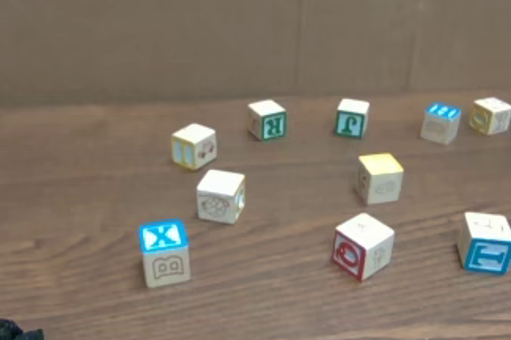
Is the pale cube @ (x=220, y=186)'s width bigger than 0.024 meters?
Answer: yes
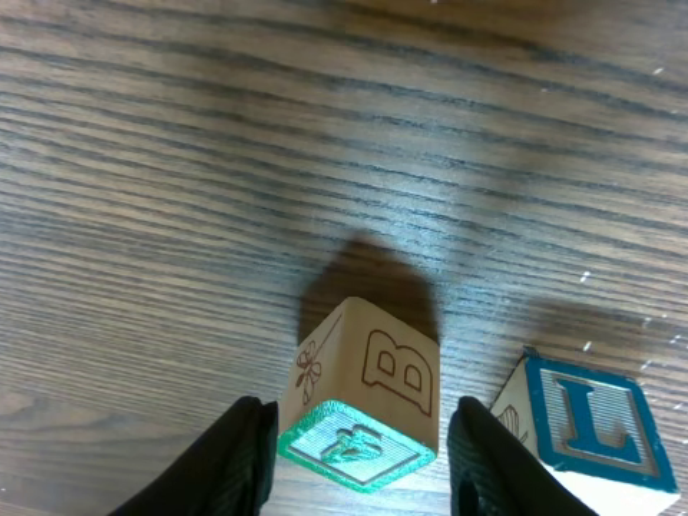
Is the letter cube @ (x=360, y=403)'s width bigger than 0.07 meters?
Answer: no
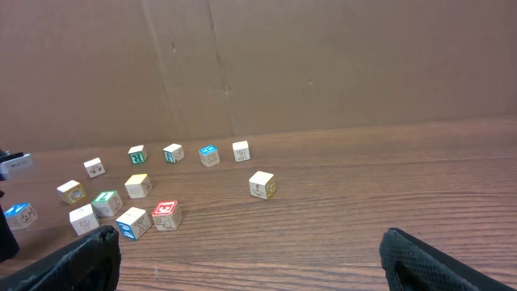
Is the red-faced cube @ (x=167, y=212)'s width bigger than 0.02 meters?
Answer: yes
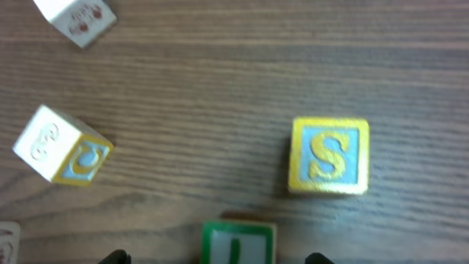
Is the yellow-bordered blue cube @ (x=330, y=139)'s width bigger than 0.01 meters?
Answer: yes
